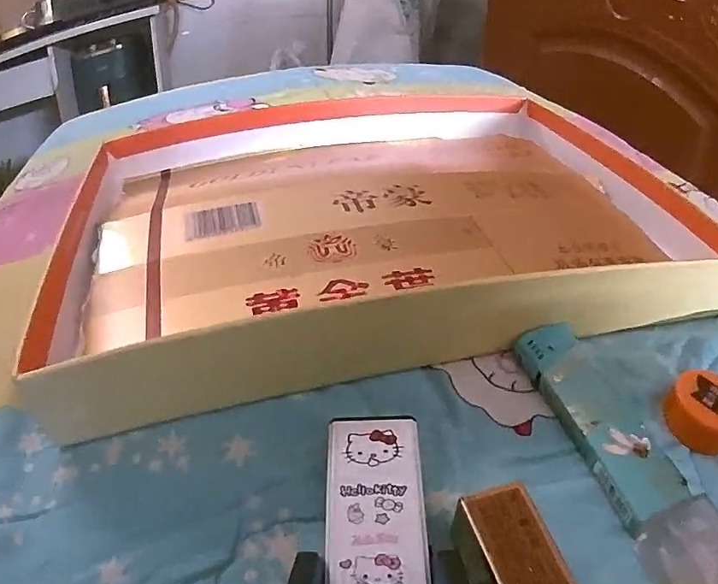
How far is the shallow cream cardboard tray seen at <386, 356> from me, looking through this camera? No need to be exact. The shallow cream cardboard tray seen at <386, 356> is at a depth of 17 centimetres.
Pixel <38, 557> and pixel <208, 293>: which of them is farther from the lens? Between pixel <208, 293> and pixel <38, 557>, the one that lies farther from the camera is pixel <208, 293>.
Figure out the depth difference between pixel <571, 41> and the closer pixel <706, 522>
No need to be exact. The range offset of pixel <571, 41> beyond pixel <706, 522> is 70 centimetres.
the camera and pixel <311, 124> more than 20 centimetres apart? Yes.
